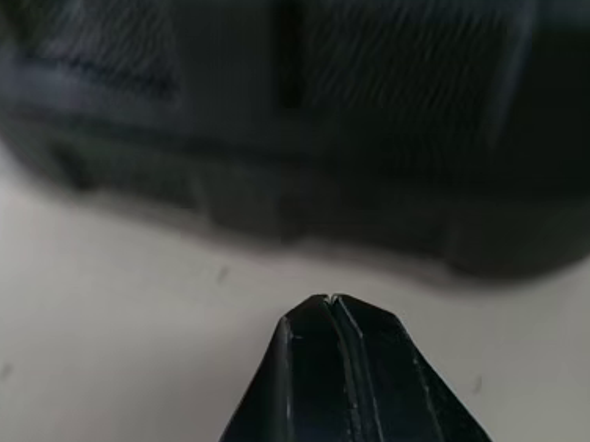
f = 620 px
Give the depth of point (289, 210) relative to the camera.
around 0.102 meters
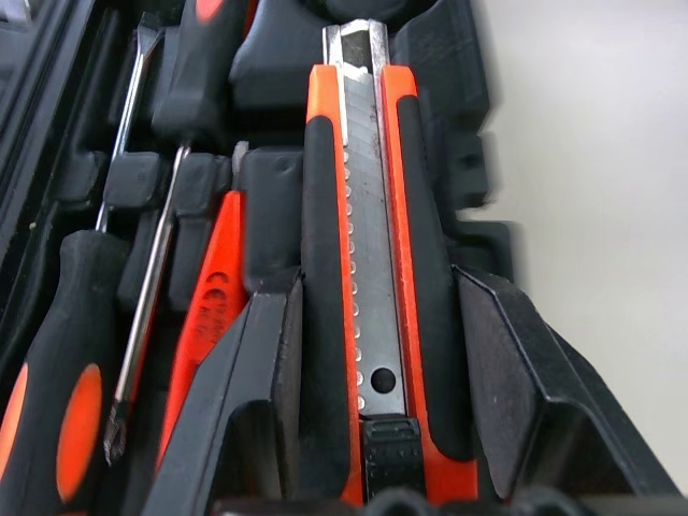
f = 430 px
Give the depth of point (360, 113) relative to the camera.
around 0.132 meters
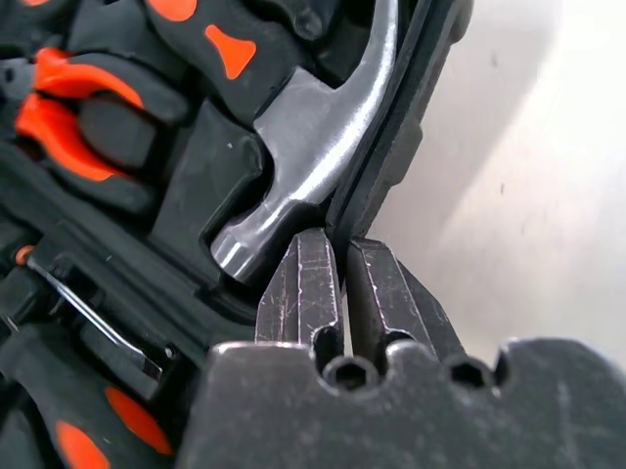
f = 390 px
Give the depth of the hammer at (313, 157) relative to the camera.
around 0.094 meters
